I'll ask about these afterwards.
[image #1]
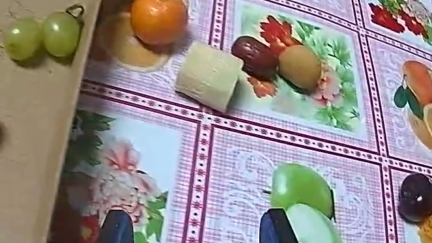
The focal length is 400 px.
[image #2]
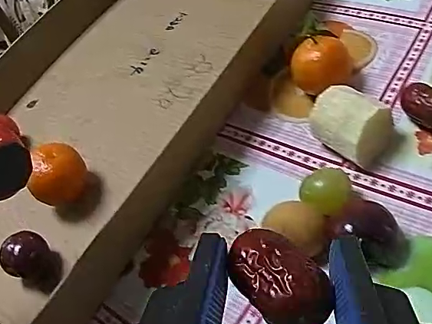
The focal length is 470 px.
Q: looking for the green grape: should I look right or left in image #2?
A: right
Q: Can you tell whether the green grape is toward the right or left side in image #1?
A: left
